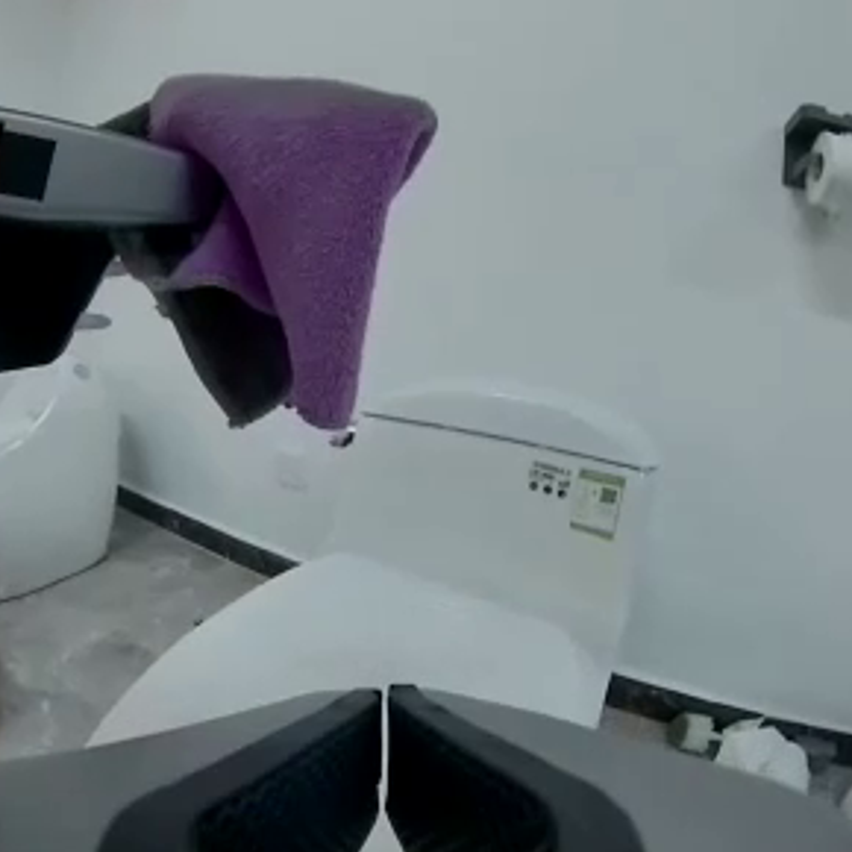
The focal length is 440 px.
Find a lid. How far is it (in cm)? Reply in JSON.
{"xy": [503, 412], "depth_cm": 49.6}
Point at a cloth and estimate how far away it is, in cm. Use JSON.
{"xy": [339, 130], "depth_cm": 10.0}
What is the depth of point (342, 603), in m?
0.432
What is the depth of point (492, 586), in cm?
52.2
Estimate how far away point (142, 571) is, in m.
1.184
